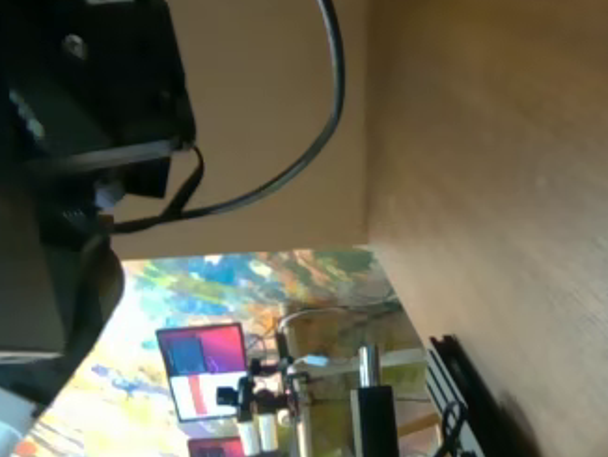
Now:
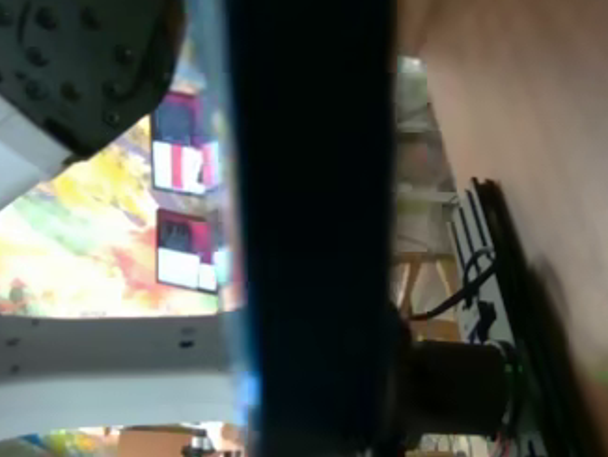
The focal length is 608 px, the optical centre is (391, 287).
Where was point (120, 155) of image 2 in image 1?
[144, 399]
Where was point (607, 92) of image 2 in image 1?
[503, 237]
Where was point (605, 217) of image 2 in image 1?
[536, 344]
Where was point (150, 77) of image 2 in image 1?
moved
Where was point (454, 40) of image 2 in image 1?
[389, 222]
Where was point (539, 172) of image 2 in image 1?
[480, 318]
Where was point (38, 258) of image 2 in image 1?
out of view
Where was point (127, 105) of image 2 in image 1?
moved
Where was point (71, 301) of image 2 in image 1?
out of view
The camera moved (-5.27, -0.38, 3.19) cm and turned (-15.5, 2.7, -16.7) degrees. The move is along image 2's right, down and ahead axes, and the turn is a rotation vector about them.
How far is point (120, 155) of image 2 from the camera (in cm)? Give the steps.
Match in image 1: (144, 399)
Lens distortion: small
With the camera's turn undone = (144, 399) rotated by (15.5, -2.7, 16.7) degrees = (111, 154)
Parallax in x = 111 - 120 = -9 px, too small to triangulate
Depth by eye ~ 270.7 cm
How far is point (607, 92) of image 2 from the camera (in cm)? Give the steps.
Match in image 1: (503, 237)
Lens distortion: small
With the camera's turn undone = (503, 237) rotated by (15.5, -2.7, 16.7) degrees = (514, 100)
Parallax in x = 514 - 607 = -93 px
Pixels from centre = 514 - 391 = 123 px
Depth = (focal length * move right - pixels from centre * move ahead) / parallax = (608 * (-5.27) - 123 * 3.19) / (-93) = (-3204.16 - 392.37) / (-93) = -3596.53 / (-93) = 38.7 cm
